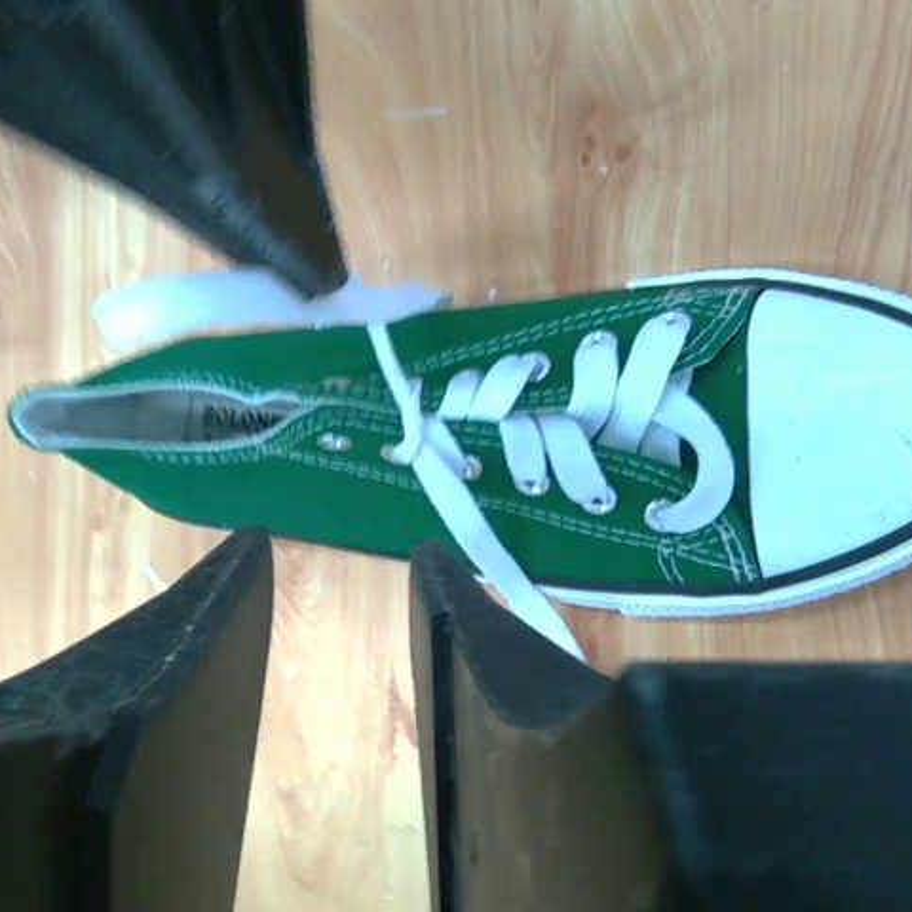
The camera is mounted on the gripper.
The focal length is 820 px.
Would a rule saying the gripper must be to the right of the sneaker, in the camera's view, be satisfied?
No
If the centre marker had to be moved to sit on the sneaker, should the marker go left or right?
Right
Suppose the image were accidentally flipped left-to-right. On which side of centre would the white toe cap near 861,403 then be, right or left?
Left
